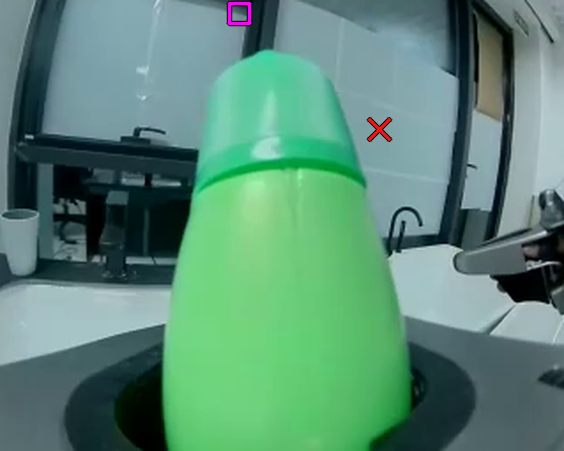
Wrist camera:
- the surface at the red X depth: 1.40 metres
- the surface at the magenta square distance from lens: 0.91 metres
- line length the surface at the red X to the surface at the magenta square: 0.96 metres
